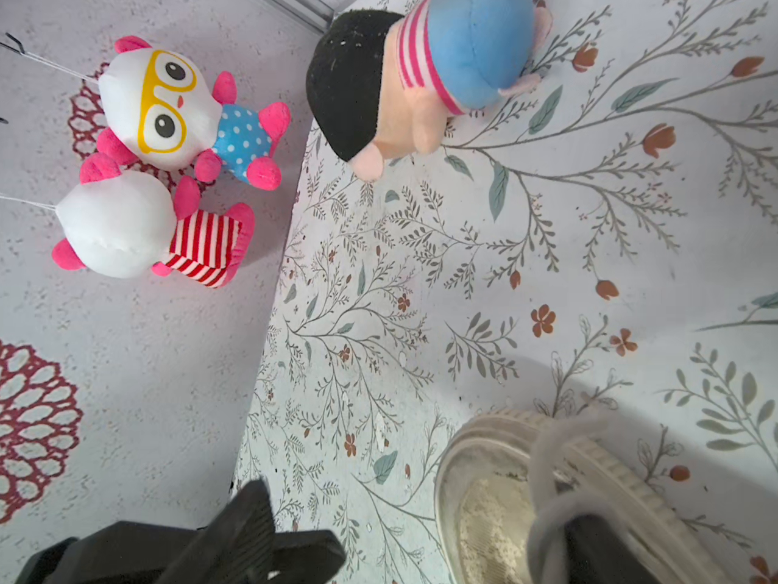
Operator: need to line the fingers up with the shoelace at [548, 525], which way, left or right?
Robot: The shoelace at [548, 525]? right.
